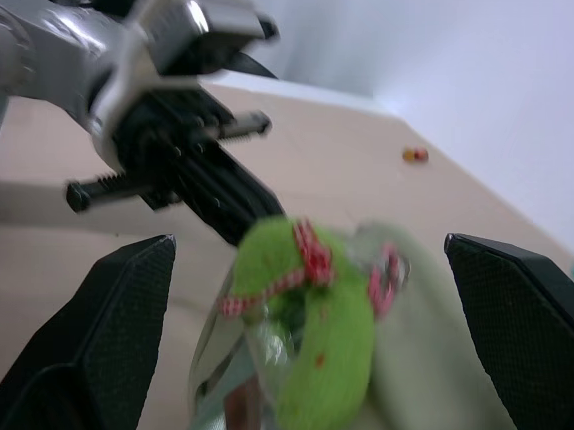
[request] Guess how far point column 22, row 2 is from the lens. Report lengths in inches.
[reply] Roughly 8 in.
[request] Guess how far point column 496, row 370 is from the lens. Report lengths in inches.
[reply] Roughly 3 in.
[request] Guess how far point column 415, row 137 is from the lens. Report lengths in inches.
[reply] Roughly 33 in.
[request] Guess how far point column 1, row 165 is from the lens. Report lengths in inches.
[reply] Roughly 14 in.
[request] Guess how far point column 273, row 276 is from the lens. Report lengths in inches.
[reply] Roughly 5 in.
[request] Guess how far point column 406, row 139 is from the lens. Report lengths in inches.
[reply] Roughly 32 in.
